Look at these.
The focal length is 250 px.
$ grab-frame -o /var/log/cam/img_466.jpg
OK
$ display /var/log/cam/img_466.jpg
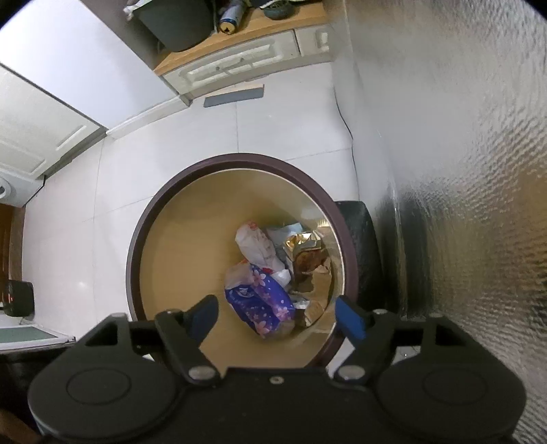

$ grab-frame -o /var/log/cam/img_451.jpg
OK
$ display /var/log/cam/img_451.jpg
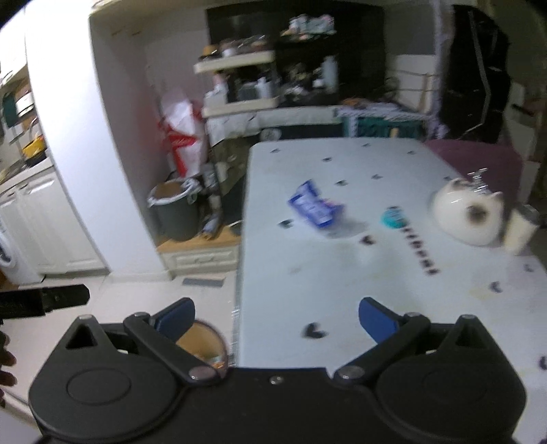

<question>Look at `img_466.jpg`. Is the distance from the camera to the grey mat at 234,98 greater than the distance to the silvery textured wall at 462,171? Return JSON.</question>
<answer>{"result": true}</answer>
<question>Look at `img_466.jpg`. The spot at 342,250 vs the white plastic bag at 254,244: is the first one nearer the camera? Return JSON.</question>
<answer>{"result": true}</answer>
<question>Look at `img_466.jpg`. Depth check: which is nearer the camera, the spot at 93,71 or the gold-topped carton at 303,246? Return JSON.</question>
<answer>{"result": "gold-topped carton at 303,246"}</answer>
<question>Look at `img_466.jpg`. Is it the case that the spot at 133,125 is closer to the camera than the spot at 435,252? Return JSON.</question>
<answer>{"result": false}</answer>
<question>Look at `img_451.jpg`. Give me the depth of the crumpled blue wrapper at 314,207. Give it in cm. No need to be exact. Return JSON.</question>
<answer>{"result_cm": 50}</answer>
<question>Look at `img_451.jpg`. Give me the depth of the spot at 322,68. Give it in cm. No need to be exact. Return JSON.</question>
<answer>{"result_cm": 93}</answer>
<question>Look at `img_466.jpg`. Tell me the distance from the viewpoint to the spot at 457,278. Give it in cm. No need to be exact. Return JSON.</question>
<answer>{"result_cm": 15}</answer>
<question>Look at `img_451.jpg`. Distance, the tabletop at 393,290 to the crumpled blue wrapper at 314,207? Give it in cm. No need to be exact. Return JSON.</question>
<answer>{"result_cm": 23}</answer>
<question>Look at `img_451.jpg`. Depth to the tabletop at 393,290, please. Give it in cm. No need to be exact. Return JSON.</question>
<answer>{"result_cm": 38}</answer>
